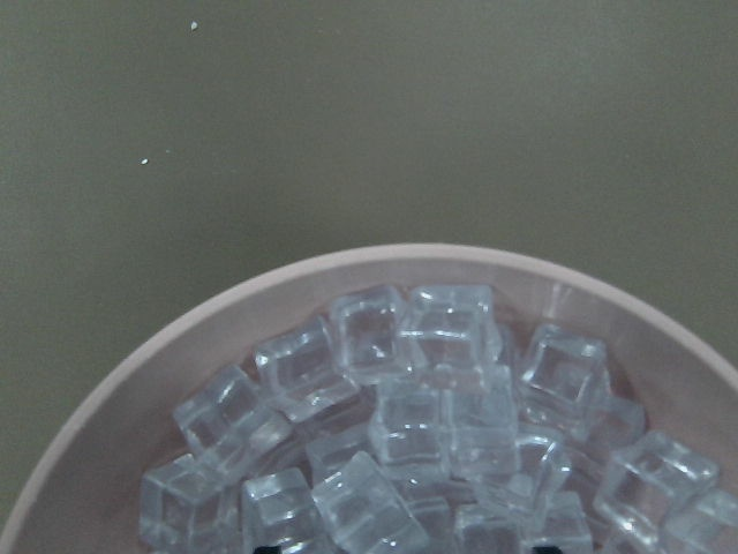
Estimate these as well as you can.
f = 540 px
Depth of the spot at (203, 268) from the viewer? (Unit: millimetres) Number only.
226
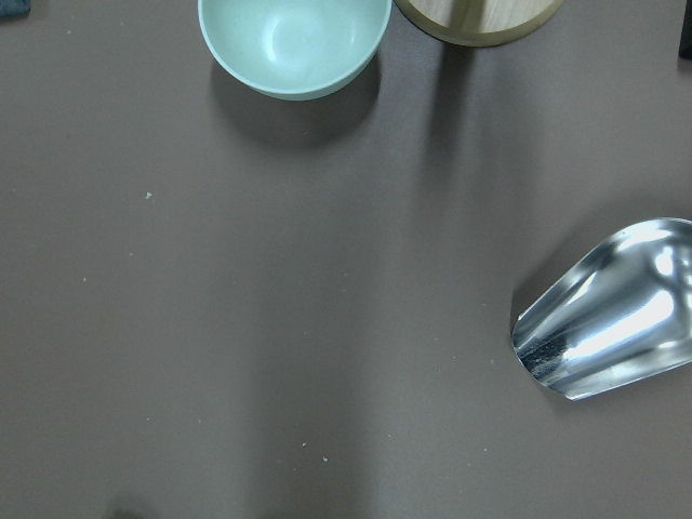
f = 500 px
Depth of the spot at (334, 253) from the viewer? (Unit: millimetres) Number only.
384
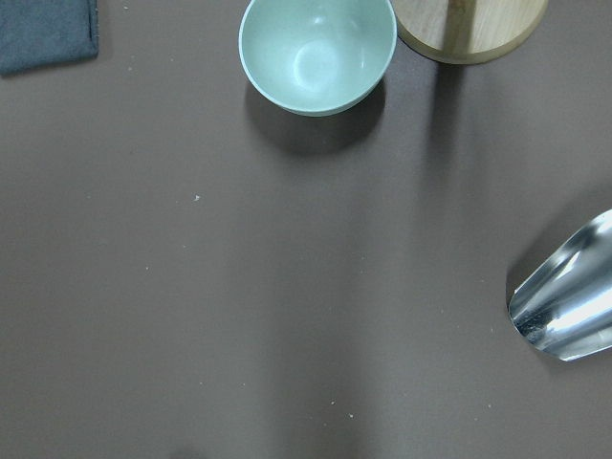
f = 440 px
Depth of the spot at (408, 259) from the viewer? (Unit: millimetres) Number only.
398
